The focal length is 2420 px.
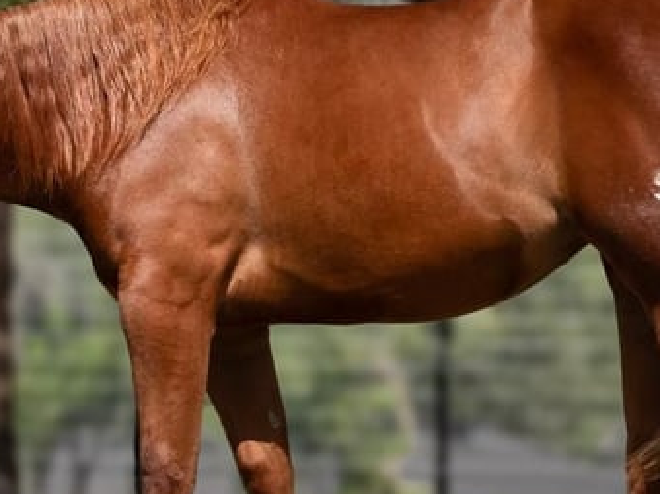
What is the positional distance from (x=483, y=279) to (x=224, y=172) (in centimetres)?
82

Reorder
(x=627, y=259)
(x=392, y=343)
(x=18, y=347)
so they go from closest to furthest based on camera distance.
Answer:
(x=627, y=259) < (x=18, y=347) < (x=392, y=343)

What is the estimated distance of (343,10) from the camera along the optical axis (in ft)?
24.0

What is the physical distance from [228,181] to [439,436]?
1041cm

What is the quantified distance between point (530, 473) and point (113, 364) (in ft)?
15.3

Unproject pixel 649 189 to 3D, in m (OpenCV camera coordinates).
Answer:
(0.87, -0.16, 6.63)

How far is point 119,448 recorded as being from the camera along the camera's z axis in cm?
1975

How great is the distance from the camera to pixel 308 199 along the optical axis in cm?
702

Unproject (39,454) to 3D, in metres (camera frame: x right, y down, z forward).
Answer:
(-2.74, 1.96, 22.79)

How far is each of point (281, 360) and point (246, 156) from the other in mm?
18204

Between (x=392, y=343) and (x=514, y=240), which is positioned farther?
(x=392, y=343)

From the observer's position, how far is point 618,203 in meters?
6.67

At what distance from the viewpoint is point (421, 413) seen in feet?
70.4

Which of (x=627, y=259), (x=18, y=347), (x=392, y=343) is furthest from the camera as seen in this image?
(x=392, y=343)

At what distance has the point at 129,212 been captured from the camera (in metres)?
7.07

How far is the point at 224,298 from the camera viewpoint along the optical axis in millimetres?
7128

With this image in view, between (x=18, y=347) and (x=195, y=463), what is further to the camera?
(x=18, y=347)

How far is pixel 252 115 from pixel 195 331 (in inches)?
25.8

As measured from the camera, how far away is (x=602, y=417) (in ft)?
69.7

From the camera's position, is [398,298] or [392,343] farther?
[392,343]

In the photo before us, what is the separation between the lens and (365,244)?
700 centimetres

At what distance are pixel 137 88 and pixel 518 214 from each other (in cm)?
121

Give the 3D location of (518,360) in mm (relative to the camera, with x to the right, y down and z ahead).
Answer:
(1464, 883, 18766)
